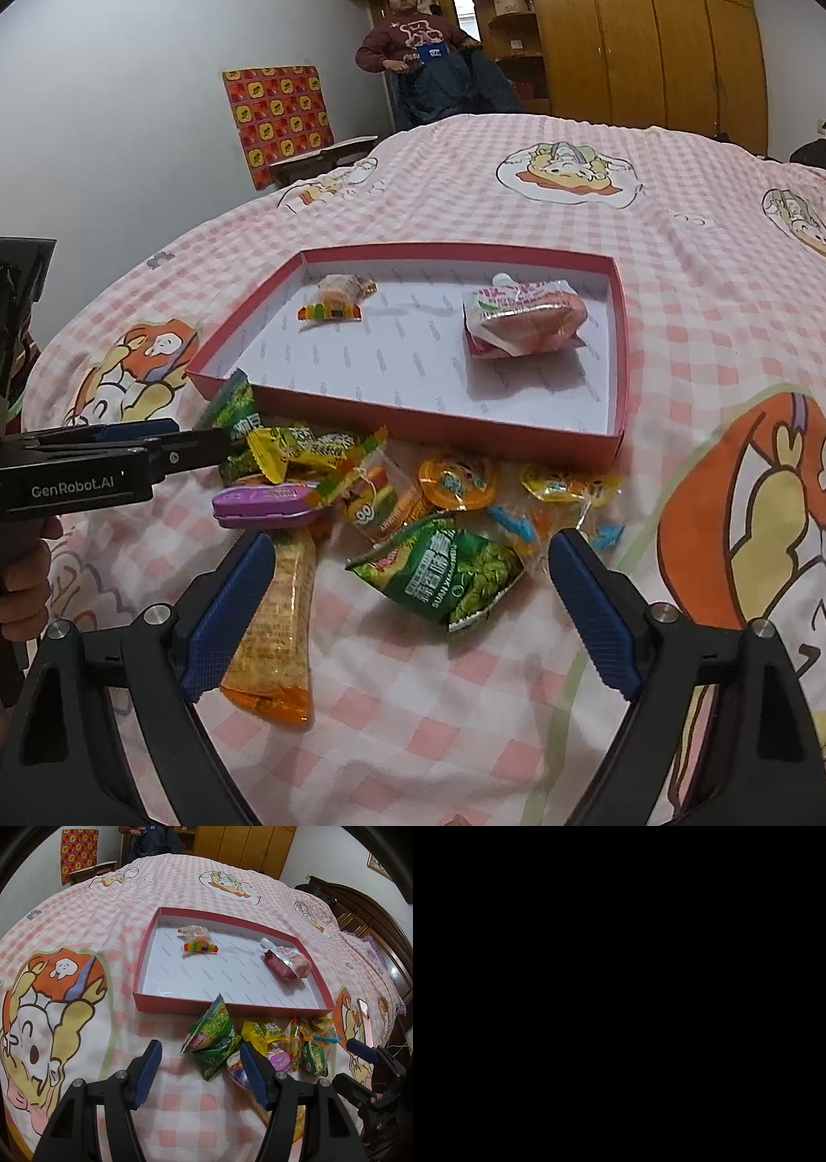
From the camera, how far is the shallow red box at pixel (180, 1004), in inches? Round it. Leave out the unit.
5
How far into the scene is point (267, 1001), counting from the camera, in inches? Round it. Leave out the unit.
8
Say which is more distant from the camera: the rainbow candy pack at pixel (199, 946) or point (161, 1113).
rainbow candy pack at pixel (199, 946)
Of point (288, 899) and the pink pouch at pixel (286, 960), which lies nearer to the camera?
pink pouch at pixel (286, 960)
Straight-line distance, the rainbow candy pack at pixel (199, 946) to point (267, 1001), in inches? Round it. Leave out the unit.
5
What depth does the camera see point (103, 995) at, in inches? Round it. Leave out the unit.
6
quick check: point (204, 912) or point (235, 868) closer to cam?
point (204, 912)
